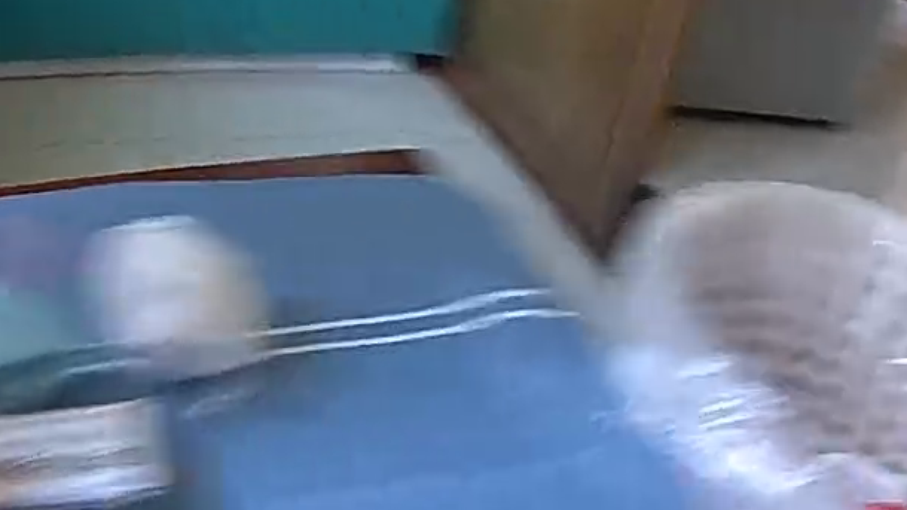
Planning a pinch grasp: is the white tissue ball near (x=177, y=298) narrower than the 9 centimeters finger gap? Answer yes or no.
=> Yes
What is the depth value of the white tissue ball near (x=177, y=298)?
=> Approximately 32.0 centimeters.
